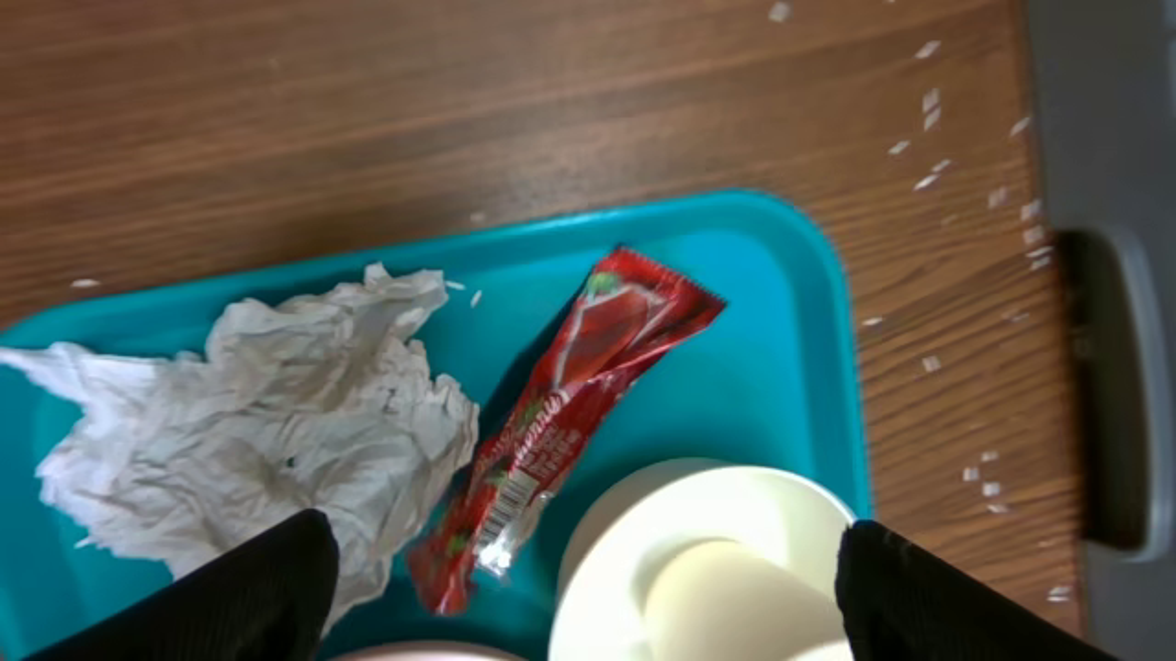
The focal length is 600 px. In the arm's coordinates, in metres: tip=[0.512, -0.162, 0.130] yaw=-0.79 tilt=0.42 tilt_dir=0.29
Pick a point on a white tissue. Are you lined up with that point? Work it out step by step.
White tissue: pixel (254, 434)
Going straight down, the gripper lands at: (524, 410)
Error right in the picture ~ -0.087 m
Error up in the picture ~ -0.010 m
Picture right, in the arm's axes = (cos(yaw), sin(yaw)) = (cos(-0.79), sin(-0.79)) = (0.704, -0.710)
Picture up, in the arm's axes = (-sin(yaw), cos(yaw)) = (0.710, 0.704)
Move = error right * picture right + error up * picture up = -0.087 * (0.704, -0.710) + (-0.010) * (0.710, 0.704) = (-0.068, 0.055) m
Target = tip + move = (0.512, -0.162) + (-0.068, 0.055) = (0.444, -0.107) m
Distance to move = sqrt((-0.068)**2 + 0.055**2) = 0.087 m
Lined up (within 0.02 m)? 0.087 >= 0.02, so no
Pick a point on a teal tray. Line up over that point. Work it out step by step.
Teal tray: pixel (745, 401)
Going straight down, the gripper lands at: (524, 410)
Error right in the picture ~ 0.092 m
Error up in the picture ~ -0.005 m
Picture right, in the arm's axes = (cos(yaw), sin(yaw)) = (cos(-0.79), sin(-0.79)) = (0.704, -0.710)
Picture up, in the arm's axes = (-sin(yaw), cos(yaw)) = (0.710, 0.704)
Move = error right * picture right + error up * picture up = 0.092 * (0.704, -0.710) + (-0.005) * (0.710, 0.704) = (0.061, -0.069) m
Target = tip + move = (0.512, -0.162) + (0.061, -0.069) = (0.573, -0.231) m
Distance to move = sqrt(0.061**2 + (-0.069)**2) = 0.092 m
Lined up before the move (within 0.02 m)? 0.092 >= 0.02, so no
